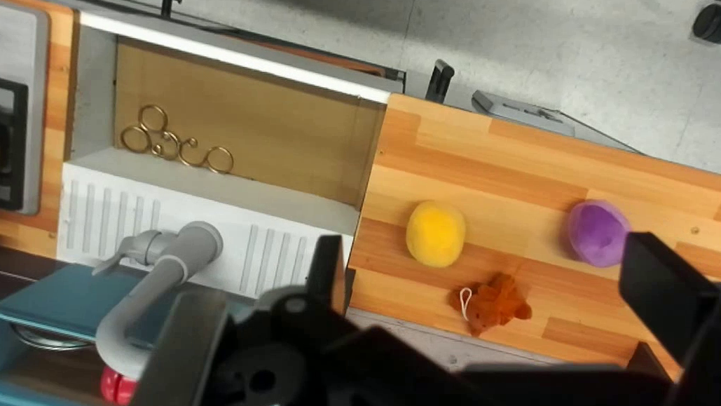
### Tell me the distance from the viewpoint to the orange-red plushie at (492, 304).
21.0 inches

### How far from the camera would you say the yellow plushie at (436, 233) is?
19.9 inches

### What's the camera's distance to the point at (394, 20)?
40.5 inches

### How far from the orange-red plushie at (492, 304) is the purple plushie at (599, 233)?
5.2 inches

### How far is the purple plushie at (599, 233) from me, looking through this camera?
18.8 inches

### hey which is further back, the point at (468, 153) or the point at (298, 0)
The point at (298, 0)

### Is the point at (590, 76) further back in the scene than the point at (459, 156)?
Yes

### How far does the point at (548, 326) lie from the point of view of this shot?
22.8 inches

